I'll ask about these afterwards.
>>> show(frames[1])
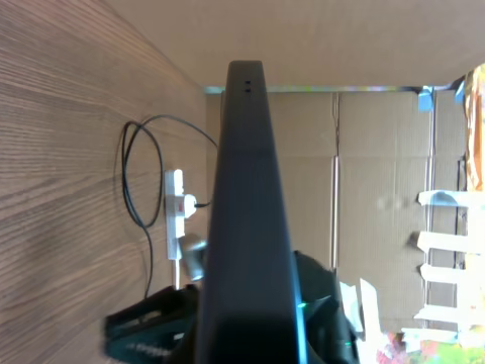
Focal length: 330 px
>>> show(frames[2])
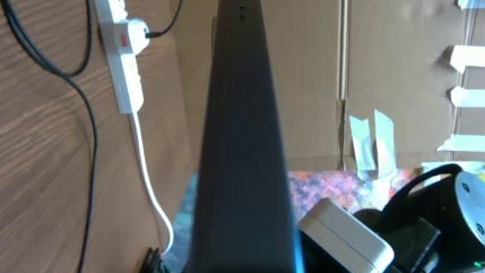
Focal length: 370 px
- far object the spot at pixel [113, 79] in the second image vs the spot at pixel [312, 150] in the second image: spot at pixel [312, 150] in the second image
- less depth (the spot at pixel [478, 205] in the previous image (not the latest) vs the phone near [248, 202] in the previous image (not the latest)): phone near [248, 202] in the previous image (not the latest)
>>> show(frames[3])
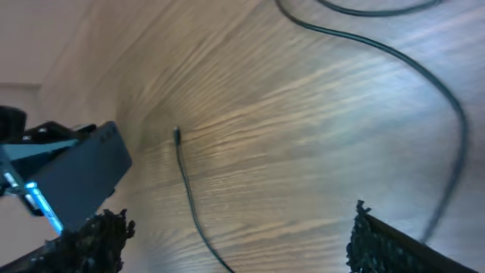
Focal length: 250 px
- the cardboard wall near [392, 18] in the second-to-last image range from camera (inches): 35.3
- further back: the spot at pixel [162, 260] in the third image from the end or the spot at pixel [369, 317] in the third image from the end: spot at pixel [369, 317] in the third image from the end
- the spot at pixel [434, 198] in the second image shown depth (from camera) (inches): 9.1
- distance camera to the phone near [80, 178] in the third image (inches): 11.0
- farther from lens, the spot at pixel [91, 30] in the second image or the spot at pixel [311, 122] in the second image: spot at pixel [311, 122] in the second image
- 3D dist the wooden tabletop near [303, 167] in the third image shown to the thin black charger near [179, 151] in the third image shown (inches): 9.2
